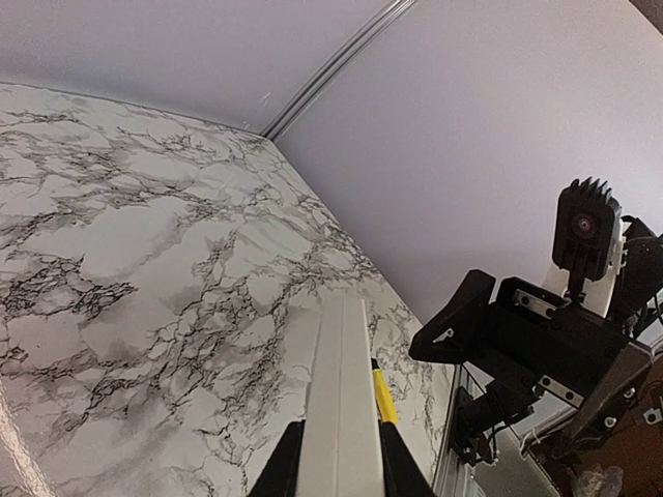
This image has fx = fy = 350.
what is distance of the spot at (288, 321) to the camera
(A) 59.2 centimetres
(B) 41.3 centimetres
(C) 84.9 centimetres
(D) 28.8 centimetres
(B) 41.3 centimetres
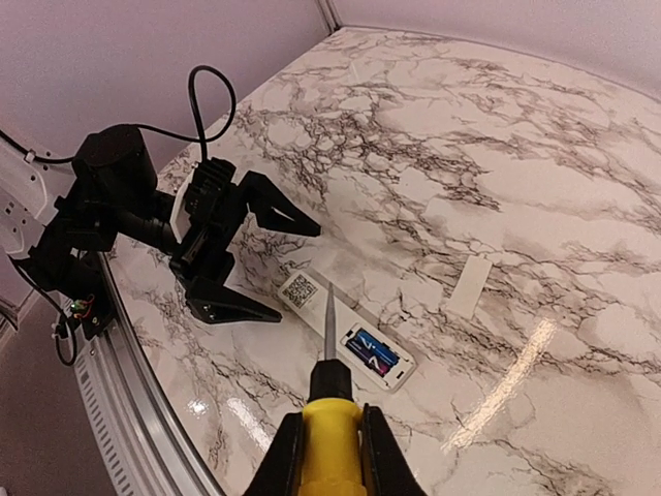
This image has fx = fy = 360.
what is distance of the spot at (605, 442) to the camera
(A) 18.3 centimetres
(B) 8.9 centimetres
(A) 18.3 centimetres
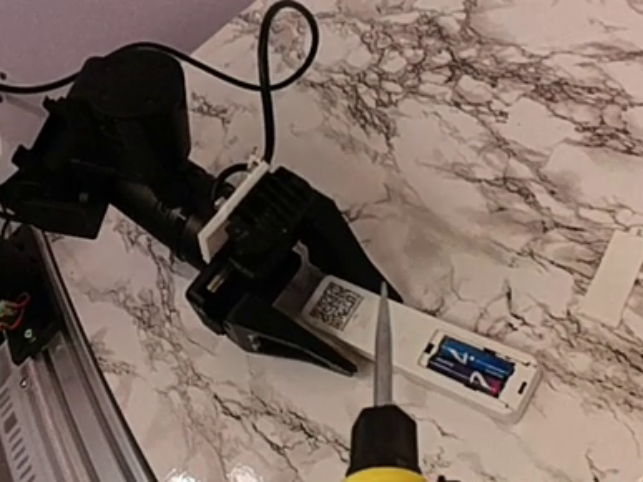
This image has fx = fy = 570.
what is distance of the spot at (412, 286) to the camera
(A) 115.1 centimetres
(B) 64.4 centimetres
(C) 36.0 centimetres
(C) 36.0 centimetres
